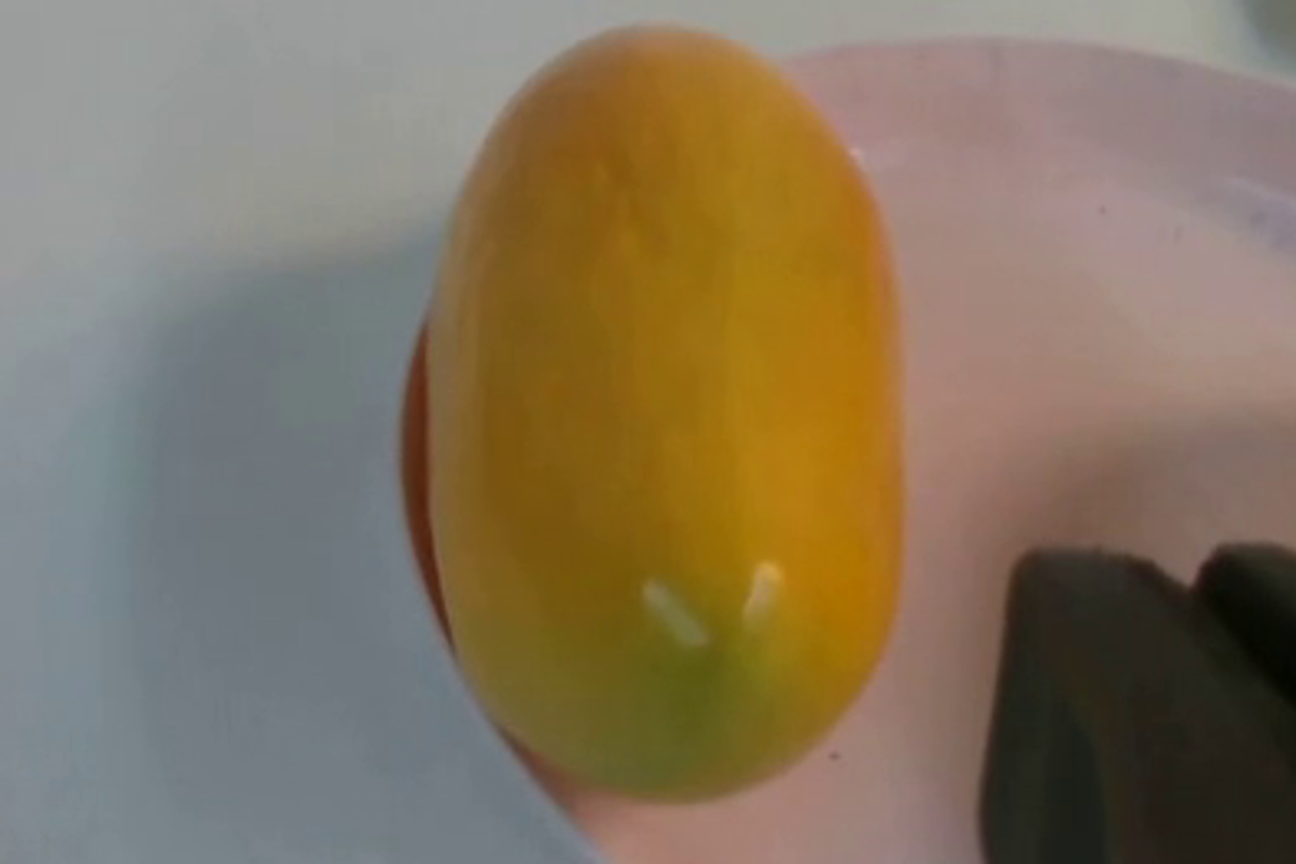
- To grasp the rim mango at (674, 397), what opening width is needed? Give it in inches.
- approx. 2.0 inches
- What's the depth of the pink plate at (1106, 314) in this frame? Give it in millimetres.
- approx. 303 millimetres
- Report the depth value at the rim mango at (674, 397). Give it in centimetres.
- approx. 19.6 centimetres
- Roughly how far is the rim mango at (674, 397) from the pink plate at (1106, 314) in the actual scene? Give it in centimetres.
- approx. 13.4 centimetres
